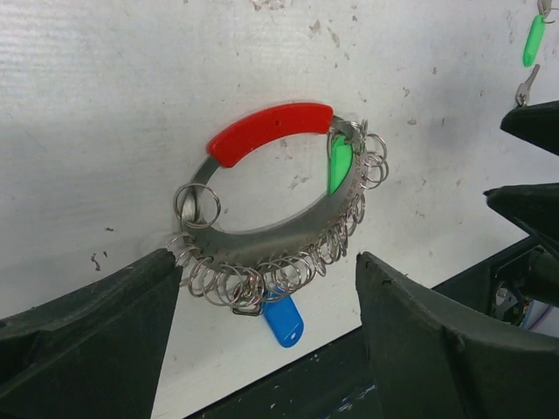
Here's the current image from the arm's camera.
Of the spot at pixel (293,262) and the spot at pixel (397,202), which has the smaller depth? Format: JSON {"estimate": "spot at pixel (293,262)"}
What distance is the spot at pixel (109,346) from the camera at, in millimeters? Format: JSON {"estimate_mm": 90}
Estimate the distance between the camera and the spot at pixel (461,236). Use millimeters. Format: JSON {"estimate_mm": 371}
Is it the spot at pixel (95,191) or the spot at pixel (373,111) that's closer to the camera? Format: JSON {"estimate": "spot at pixel (95,191)"}
The spot at pixel (34,243) — depth, in millimeters? Format: JSON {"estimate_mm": 154}
Give the 3D distance separating the spot at pixel (293,262) and the spot at pixel (397,202). Use millimeters. Format: JSON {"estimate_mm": 108}
